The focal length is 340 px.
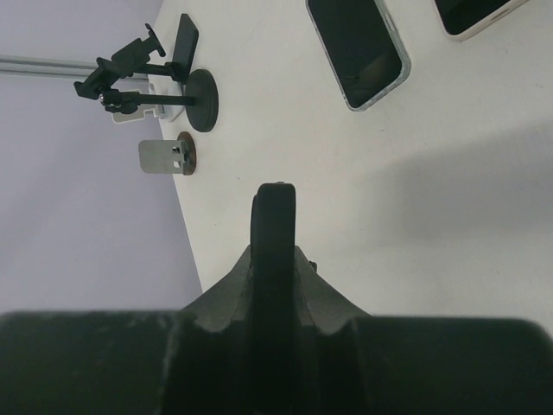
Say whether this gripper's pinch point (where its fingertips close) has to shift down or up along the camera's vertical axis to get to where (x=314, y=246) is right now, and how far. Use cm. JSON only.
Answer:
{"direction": "down", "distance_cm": 2.9}

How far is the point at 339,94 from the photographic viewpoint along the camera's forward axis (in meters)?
0.373

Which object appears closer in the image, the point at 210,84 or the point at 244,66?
the point at 244,66

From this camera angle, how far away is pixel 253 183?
1.769ft

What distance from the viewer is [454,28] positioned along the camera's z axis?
0.260m

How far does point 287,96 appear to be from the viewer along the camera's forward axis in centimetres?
44.2

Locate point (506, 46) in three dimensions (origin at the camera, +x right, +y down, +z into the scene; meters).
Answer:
(0.167, -0.121, 0.243)

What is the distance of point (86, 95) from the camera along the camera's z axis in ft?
1.742

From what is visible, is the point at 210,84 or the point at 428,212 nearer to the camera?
the point at 428,212

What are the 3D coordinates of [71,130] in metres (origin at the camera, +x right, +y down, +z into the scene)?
(-0.485, -0.190, 0.786)

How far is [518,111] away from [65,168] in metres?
0.838

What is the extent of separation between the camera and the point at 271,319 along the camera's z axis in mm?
96

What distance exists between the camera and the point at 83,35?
735mm

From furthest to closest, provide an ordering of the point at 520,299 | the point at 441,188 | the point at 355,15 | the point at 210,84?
1. the point at 210,84
2. the point at 355,15
3. the point at 441,188
4. the point at 520,299

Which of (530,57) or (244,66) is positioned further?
(244,66)

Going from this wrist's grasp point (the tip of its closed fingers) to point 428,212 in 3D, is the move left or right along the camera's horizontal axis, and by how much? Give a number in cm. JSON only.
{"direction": "right", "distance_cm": 14.2}

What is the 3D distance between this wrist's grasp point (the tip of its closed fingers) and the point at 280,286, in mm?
51

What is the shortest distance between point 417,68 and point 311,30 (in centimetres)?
15.0

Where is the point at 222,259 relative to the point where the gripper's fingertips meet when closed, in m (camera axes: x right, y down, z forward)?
(-0.109, 0.078, 0.527)

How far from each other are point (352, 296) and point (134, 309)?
568mm

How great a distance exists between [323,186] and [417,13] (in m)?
0.200

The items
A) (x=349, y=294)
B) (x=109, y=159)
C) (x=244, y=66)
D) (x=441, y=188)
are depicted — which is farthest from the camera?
(x=109, y=159)

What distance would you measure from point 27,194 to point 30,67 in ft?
0.957

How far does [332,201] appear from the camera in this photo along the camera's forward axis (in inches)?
16.11

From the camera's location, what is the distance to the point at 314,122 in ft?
1.348

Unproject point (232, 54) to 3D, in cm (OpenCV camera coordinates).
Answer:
(-7.1, -24.7, 52.8)

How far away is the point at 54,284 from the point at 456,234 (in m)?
0.755
